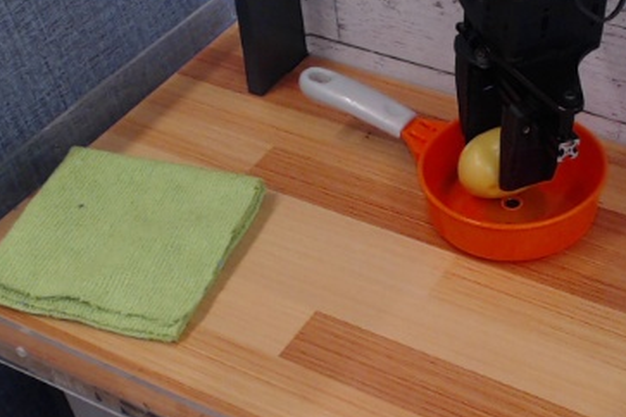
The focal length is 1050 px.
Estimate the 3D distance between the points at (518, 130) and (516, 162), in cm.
1.9
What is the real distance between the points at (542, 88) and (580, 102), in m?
0.018
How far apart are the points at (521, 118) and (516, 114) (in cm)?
0.4
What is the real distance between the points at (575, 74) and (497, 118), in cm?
7.8
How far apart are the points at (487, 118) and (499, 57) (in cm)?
6.1
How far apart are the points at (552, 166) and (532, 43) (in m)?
0.063
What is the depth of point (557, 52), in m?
0.454
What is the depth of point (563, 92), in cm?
43.3
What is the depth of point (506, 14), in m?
0.436
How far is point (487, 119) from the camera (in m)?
0.511
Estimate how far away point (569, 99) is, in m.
0.430
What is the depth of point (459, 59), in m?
0.489
